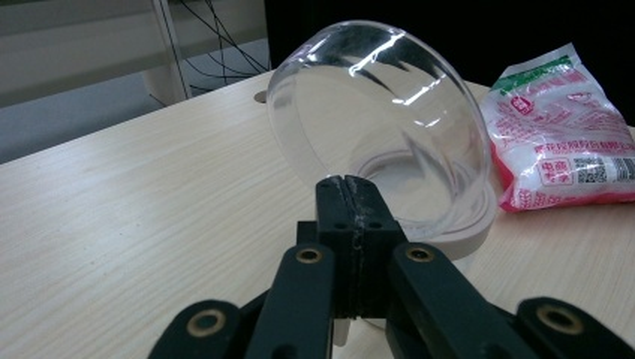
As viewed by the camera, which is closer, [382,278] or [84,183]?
[382,278]

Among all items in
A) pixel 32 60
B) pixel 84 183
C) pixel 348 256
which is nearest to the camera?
pixel 348 256

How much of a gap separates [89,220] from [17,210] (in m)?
0.076

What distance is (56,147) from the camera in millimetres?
382

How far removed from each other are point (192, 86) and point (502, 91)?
1676 millimetres

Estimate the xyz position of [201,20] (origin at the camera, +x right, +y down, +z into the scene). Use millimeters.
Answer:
(-527, -724, 1464)

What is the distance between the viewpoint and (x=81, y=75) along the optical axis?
1.247 m

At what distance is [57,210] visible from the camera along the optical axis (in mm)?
299

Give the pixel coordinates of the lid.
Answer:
[375, 118]

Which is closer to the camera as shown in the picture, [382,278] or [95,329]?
[382,278]

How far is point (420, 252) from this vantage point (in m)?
0.076

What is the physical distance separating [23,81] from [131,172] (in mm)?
1205

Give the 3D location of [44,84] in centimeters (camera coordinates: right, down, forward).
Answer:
(-100.2, -35.0, 118.0)

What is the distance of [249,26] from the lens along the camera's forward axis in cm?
163.4

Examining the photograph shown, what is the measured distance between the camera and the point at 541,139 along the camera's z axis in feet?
0.958

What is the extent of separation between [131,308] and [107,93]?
202.9 centimetres

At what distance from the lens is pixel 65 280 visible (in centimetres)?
24.0

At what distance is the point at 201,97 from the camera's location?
485 mm
